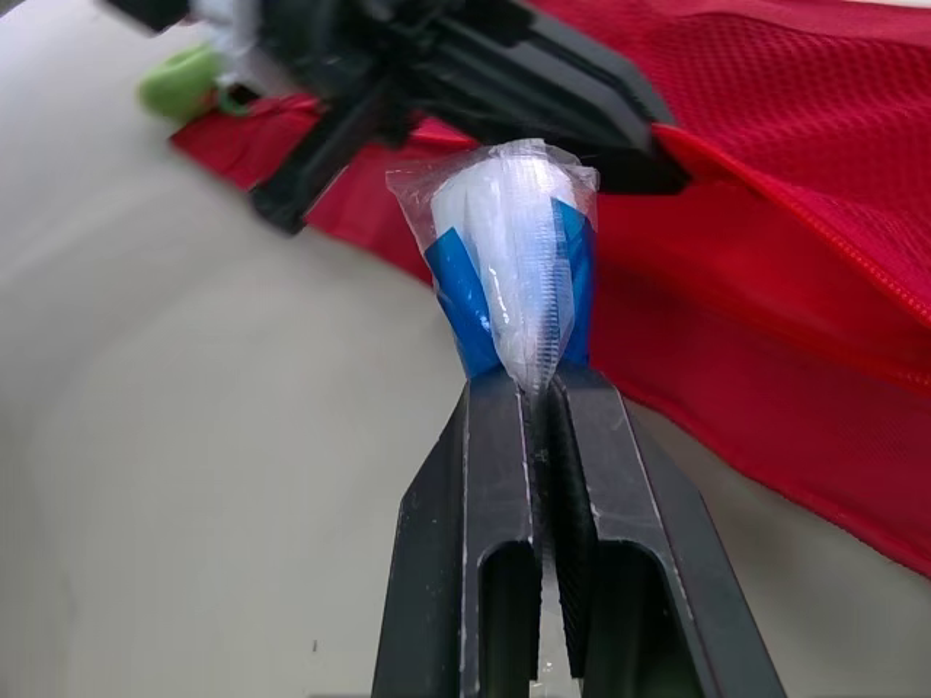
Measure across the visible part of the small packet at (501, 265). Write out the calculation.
Real span ≈ 3.2 cm
Edge pixels: (437, 292), (593, 228)
Span in pixels = √((593 − 437)² + (292 − 228)²) = 169 px
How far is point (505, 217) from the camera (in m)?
0.10
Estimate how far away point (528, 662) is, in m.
0.06
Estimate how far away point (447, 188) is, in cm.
11.1
